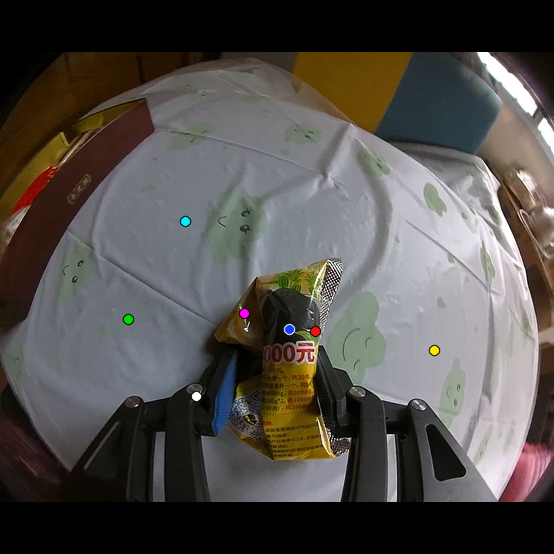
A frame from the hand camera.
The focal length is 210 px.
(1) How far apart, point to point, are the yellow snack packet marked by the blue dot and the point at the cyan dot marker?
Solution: 0.114m
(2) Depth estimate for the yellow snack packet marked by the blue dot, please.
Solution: 0.095m
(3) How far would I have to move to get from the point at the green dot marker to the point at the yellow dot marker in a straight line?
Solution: 0.234m
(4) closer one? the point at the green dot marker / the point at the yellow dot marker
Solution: the point at the green dot marker
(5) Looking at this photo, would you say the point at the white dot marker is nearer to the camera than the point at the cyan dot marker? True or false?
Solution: true
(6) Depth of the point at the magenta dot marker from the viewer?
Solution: 0.111m
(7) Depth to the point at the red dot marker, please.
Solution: 0.099m
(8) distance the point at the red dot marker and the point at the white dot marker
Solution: 0.061m
